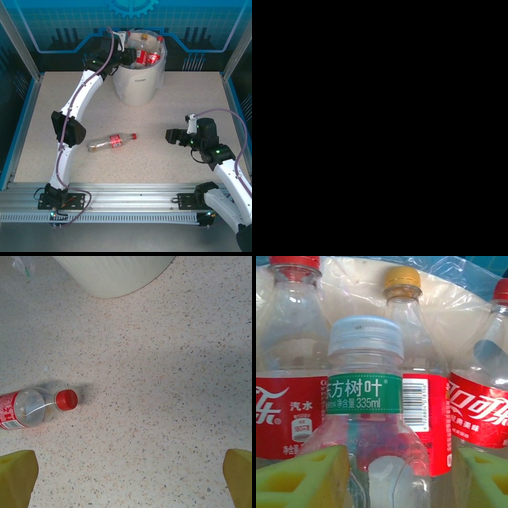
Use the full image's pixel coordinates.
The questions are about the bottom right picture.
Q: is it lined up with the green label near [365, 401] within 0.03 metres or not
(Y/N)
A: Y
Q: Right or left: which way to slide the gripper toward the red-capped bottle near [289, 345]?
A: left
Q: How far forward must the end effector still travel before its fingertips come level with the green label near [365, 401]?
A: about 0.023 metres
